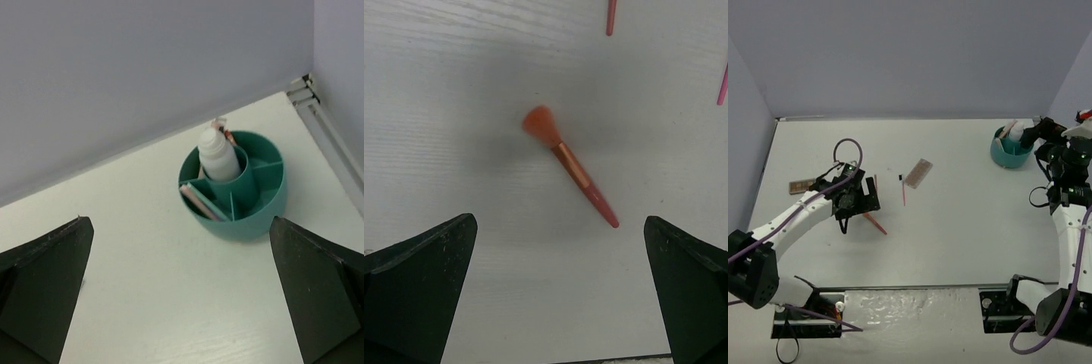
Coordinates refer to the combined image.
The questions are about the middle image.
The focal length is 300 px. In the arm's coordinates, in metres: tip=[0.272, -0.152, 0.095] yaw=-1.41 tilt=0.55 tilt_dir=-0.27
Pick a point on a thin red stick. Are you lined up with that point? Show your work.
Thin red stick: at (612, 16)
Going straight down, the gripper lands at: (538, 172)
Gap right in the image: about 0.049 m
Gap up in the image: about 0.101 m
Image right, in the arm's axes = (cos(yaw), sin(yaw)) = (cos(-1.41), sin(-1.41)) = (0.160, -0.987)
Image up, in the arm's axes = (-sin(yaw), cos(yaw)) = (0.987, 0.160)
Move = gap right * image right + gap up * image up = 0.049 * (0.160, -0.987) + 0.101 * (0.987, 0.160) = (0.108, -0.032) m
Target = tip + move = (0.272, -0.152) + (0.108, -0.032) = (0.380, -0.184) m
Distance to move = sqrt(0.108^2 + (-0.032)^2) = 0.113 m
Lined up (within 0.02 m)? 0.113 >= 0.02, so no
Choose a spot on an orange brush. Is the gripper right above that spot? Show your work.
Orange brush: at (570, 166)
Going straight down, the gripper lands at: (538, 172)
Gap right in the image: about 0.022 m
Gap up in the image: about 0.005 m
Image right, in the arm's axes = (cos(yaw), sin(yaw)) = (cos(-1.41), sin(-1.41)) = (0.160, -0.987)
Image up, in the arm's axes = (-sin(yaw), cos(yaw)) = (0.987, 0.160)
Move = gap right * image right + gap up * image up = 0.022 * (0.160, -0.987) + 0.005 * (0.987, 0.160) = (0.008, -0.021) m
Target = tip + move = (0.272, -0.152) + (0.008, -0.021) = (0.280, -0.173) m
Distance to move = sqrt(0.008^2 + (-0.021)^2) = 0.022 m
Lined up (within 0.02 m)? 0.022 >= 0.02, so no
